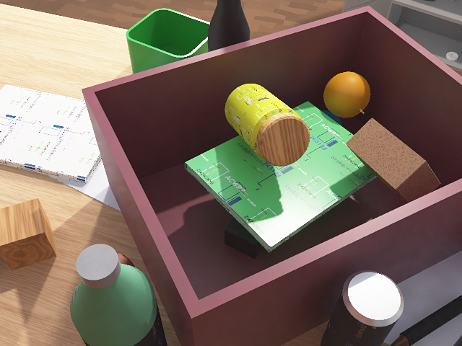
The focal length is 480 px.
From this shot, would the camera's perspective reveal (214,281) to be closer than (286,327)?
No

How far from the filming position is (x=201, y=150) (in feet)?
2.242

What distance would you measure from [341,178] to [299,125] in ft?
0.379

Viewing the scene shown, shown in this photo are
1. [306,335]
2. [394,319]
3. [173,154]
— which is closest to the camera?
[394,319]

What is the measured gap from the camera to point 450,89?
22.05 inches

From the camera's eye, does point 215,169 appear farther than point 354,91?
No

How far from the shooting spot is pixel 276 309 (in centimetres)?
43.3

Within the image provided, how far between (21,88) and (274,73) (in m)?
0.422

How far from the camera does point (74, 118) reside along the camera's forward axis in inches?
28.80

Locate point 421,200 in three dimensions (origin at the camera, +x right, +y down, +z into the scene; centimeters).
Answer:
(17.3, 2.5, 43.4)

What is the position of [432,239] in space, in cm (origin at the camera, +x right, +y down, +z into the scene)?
(21.4, 7.1, 50.7)

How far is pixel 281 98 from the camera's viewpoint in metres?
0.686

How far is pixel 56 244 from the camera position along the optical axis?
23.57 inches

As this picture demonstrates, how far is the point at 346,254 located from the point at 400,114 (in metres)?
0.312

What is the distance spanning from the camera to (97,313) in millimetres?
362

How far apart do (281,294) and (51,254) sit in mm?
313

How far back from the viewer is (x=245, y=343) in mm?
457
